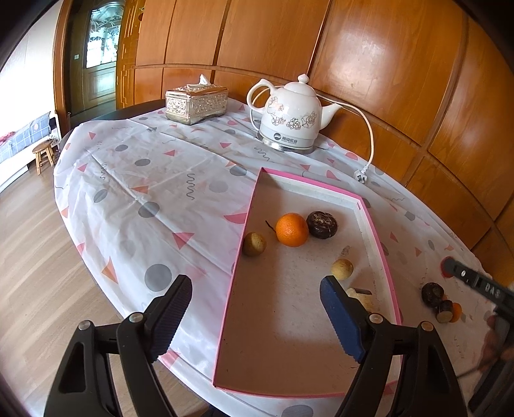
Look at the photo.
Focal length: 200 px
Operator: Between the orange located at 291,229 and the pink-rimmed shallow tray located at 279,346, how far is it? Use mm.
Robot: 124
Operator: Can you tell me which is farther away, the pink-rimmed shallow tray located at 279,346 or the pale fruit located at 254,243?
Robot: pale fruit
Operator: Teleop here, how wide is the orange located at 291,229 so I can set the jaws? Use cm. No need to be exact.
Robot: 4
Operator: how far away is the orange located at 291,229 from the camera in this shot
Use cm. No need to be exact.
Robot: 22
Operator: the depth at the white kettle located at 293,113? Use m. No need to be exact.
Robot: 0.38
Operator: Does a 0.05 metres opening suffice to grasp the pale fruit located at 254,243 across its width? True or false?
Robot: true
